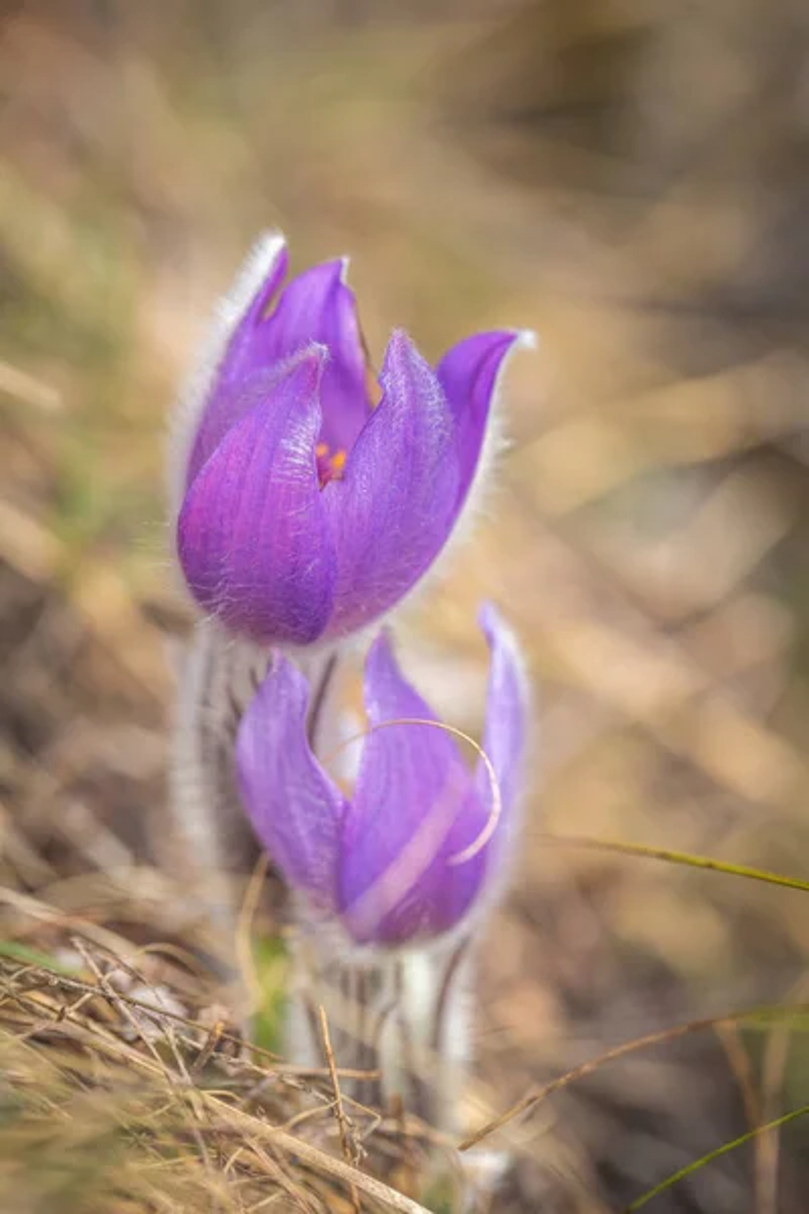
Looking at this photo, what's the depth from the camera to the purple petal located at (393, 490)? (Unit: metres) 0.22 m.
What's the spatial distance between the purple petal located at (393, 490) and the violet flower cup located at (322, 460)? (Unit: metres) 0.02 m.
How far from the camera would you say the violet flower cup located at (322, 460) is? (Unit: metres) 0.24 m.
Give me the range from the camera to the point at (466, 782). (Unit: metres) 0.24 m.
